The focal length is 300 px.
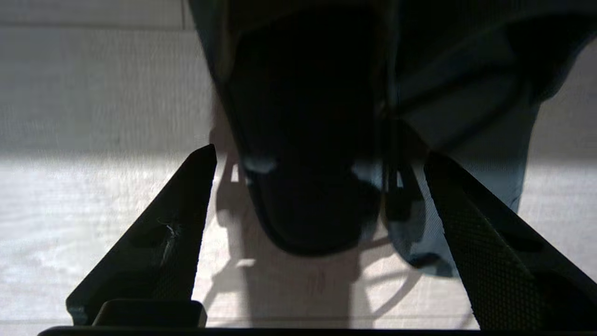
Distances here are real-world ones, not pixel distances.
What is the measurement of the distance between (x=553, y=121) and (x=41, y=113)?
0.998 feet

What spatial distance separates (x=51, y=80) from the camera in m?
0.162

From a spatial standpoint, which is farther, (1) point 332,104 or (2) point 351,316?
(2) point 351,316

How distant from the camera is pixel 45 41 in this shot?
156 mm

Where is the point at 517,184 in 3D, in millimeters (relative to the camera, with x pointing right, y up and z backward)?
(143, -11, -198)

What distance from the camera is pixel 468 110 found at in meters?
0.180

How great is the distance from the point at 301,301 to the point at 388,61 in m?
0.169

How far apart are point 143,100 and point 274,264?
0.130 metres

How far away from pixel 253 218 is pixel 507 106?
0.171 m

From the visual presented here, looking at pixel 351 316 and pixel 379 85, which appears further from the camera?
pixel 351 316

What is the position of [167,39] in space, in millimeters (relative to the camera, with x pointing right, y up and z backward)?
(-71, 69, -160)

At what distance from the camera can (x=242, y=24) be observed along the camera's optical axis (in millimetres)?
160

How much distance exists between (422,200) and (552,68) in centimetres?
10.6

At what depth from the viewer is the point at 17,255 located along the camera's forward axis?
0.624 ft

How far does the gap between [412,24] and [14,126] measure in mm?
227

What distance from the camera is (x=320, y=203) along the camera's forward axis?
19.4cm

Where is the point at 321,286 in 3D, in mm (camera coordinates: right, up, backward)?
(15, -84, -213)

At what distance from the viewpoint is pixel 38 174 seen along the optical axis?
0.176 metres

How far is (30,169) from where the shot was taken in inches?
6.90

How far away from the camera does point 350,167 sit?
7.38 inches
